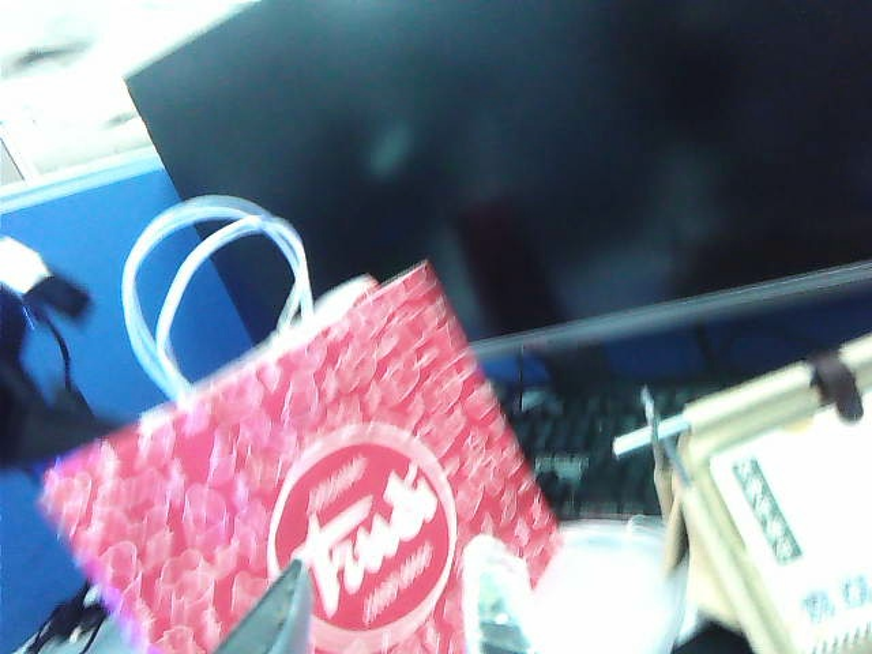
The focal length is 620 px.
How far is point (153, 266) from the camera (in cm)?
86.2
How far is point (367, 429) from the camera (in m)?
0.393
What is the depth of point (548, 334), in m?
0.536
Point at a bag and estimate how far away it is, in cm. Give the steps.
Location: (352, 448)
Edge pixels: (118, 610), (505, 423)
Size in pixels = √((505 - 118)² + (610 - 423)²) = 430 px
Physical size ≈ 25.9 cm
Distance = focal length × physical size / size in pixels = 620 × 25.9 / 430 = 37.3 cm
